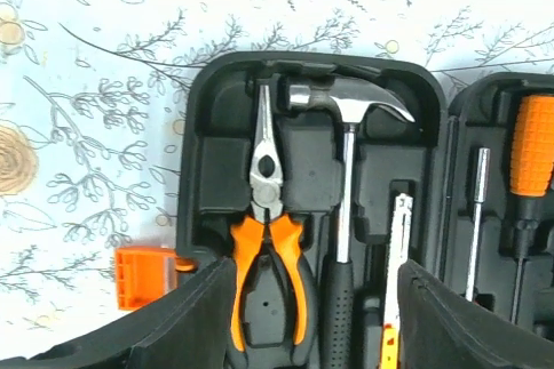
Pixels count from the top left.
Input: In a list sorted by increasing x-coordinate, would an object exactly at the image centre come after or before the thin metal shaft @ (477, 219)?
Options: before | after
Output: before
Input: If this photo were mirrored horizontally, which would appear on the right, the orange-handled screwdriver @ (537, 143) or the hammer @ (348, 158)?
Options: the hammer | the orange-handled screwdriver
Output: the hammer
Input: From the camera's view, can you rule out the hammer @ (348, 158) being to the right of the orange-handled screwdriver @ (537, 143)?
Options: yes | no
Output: yes
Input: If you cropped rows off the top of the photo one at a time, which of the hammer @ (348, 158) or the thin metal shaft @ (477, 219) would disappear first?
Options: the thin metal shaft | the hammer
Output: the hammer
